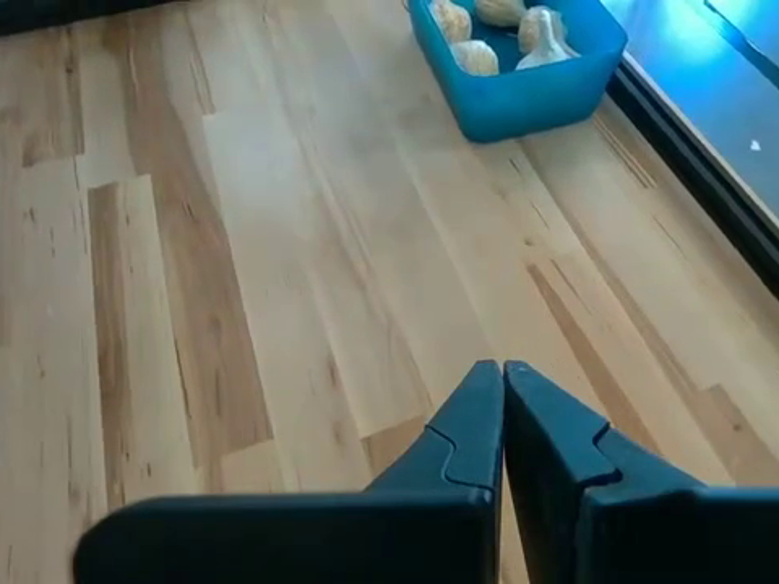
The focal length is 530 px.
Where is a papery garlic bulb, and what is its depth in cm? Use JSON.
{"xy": [473, 54], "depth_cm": 39.1}
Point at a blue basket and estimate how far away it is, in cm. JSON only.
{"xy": [512, 104], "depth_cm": 37.1}
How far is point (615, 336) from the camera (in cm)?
32.2
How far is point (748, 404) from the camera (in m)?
0.301
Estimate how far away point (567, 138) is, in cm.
40.9
